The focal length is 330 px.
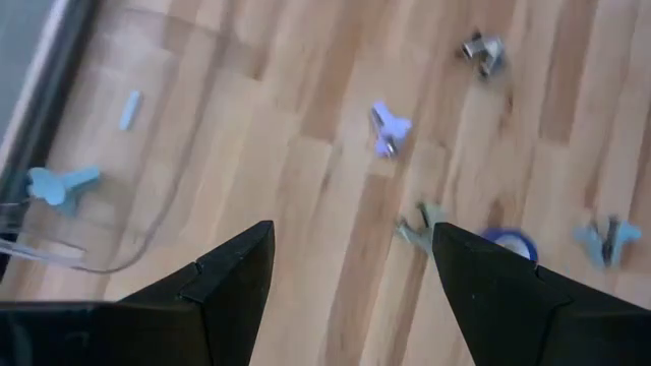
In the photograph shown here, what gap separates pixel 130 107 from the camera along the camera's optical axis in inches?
13.35

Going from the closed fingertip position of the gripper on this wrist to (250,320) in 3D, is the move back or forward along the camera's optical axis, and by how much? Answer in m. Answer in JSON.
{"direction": "back", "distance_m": 0.027}

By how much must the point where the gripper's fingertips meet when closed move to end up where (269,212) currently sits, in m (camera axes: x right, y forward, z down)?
(-0.071, 0.234, 0.009)

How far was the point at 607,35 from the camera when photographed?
395mm

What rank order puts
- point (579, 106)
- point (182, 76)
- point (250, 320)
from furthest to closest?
point (579, 106) → point (182, 76) → point (250, 320)

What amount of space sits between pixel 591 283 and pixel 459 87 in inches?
10.49

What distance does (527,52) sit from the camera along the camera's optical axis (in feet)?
1.258

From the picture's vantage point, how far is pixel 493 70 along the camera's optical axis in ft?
1.220

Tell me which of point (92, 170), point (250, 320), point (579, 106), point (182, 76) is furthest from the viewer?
point (579, 106)

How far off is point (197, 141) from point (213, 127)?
0.85 inches

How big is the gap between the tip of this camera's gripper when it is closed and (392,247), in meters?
0.254

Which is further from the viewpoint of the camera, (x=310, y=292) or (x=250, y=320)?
(x=310, y=292)

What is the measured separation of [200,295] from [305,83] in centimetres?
32.5

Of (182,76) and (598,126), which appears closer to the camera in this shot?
(182,76)

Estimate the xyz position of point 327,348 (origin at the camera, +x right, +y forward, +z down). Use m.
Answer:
(-0.001, 0.338, 0.167)

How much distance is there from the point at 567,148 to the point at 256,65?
0.365m

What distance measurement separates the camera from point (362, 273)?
1.139 ft

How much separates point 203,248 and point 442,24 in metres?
0.362

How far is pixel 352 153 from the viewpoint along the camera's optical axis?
0.356 meters

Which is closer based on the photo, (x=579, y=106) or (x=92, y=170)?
(x=92, y=170)

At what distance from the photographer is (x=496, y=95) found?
0.376 m

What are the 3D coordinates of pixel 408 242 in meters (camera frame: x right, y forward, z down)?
(0.087, 0.354, 0.060)

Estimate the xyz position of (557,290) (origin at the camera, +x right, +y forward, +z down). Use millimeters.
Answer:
(45, 64, 20)

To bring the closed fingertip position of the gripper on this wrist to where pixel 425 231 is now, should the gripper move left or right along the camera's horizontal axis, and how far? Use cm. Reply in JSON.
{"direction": "right", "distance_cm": 9.2}

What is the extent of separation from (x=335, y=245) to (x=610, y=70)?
39.1cm

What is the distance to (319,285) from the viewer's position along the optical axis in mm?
343

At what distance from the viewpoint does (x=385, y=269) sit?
1.147 ft
